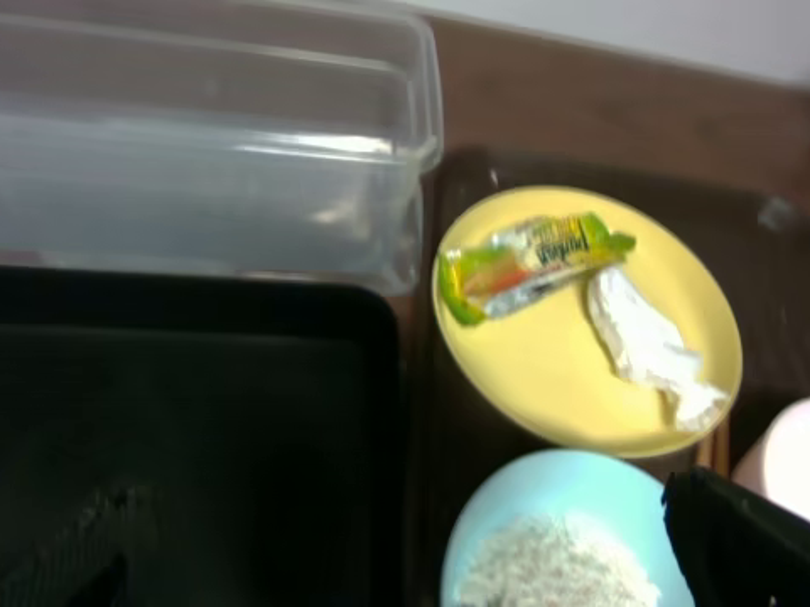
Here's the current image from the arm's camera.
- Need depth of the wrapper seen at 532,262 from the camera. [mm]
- 337 mm
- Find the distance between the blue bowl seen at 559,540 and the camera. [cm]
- 25.7 cm
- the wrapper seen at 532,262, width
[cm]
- 4.9 cm
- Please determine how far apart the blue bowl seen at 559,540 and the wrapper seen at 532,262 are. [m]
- 0.159 m
